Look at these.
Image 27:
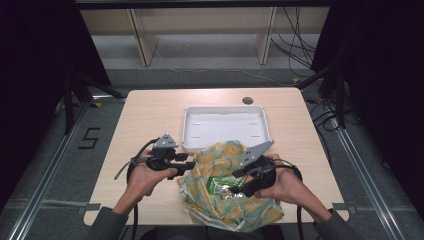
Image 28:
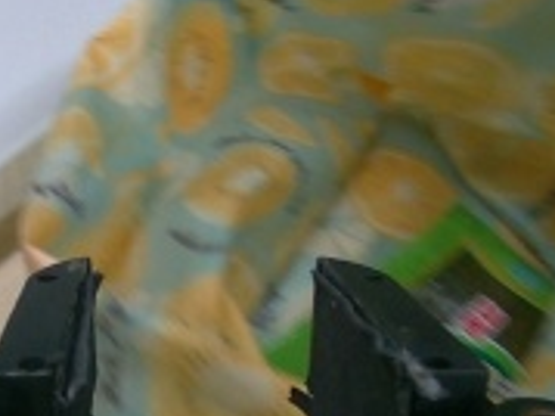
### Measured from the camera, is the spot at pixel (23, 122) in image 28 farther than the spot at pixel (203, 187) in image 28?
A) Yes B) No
A

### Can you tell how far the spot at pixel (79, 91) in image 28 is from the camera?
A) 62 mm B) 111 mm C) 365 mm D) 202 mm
D

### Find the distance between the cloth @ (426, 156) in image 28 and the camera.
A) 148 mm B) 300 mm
B

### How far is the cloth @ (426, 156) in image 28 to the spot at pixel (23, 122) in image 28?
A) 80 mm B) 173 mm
B

